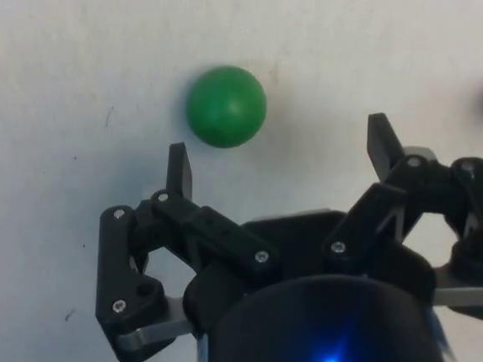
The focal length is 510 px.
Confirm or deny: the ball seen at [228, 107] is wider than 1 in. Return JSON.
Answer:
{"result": true}
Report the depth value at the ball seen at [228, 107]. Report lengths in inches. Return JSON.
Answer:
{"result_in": 10.2}
